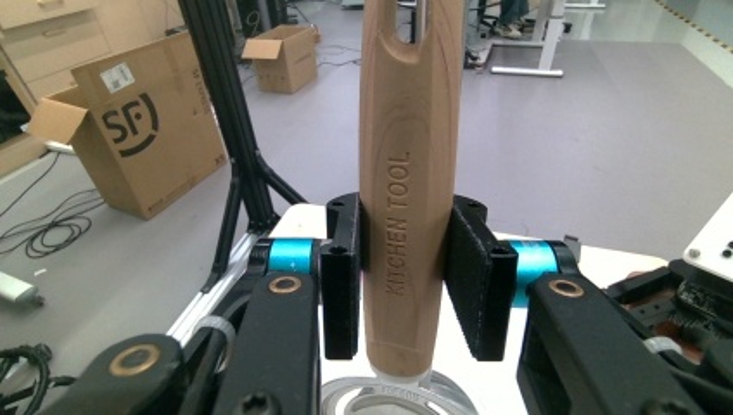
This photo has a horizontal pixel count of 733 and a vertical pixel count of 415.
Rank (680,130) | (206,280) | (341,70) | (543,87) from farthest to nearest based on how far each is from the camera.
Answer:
1. (341,70)
2. (543,87)
3. (680,130)
4. (206,280)

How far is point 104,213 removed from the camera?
164.5 cm

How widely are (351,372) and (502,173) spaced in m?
1.564

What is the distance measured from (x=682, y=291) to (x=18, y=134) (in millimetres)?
2750

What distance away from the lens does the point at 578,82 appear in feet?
8.735

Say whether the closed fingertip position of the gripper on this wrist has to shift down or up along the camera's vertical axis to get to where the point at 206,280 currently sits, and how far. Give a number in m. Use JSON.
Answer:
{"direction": "down", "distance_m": 0.252}

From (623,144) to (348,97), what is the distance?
1622 millimetres

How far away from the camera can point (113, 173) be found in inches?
57.93

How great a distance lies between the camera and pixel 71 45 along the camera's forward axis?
6.843 feet

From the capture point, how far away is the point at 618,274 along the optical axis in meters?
0.512

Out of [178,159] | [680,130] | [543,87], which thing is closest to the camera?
[178,159]

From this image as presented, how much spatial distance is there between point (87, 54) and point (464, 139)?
223.1 centimetres

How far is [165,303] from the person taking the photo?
4.114 ft

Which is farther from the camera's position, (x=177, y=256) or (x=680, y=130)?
(x=680, y=130)

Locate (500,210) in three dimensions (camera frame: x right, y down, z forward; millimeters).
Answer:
(564, 10, 1581)

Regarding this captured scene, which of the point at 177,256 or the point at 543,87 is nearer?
the point at 177,256

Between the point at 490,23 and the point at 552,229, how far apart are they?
9.341 feet

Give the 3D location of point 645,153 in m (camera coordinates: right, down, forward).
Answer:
(1.419, -0.279, 1.893)

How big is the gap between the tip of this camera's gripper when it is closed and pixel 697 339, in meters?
0.281

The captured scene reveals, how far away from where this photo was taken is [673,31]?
3.470m

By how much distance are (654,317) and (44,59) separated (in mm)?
2720

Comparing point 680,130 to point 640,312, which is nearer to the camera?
point 640,312

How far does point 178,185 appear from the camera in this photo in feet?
5.595

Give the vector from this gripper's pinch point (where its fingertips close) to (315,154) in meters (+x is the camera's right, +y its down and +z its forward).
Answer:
(-0.275, -0.282, 1.832)

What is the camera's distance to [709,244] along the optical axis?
0.234 meters

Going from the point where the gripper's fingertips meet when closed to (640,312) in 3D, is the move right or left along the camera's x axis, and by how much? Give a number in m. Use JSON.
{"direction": "right", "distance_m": 0.194}

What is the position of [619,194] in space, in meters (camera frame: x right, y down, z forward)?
(1.110, -0.058, 1.635)
